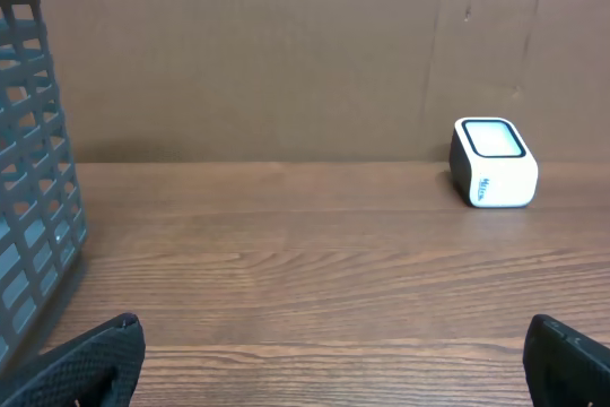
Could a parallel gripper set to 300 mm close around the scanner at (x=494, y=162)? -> Yes
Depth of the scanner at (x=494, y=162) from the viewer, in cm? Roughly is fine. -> 47 cm
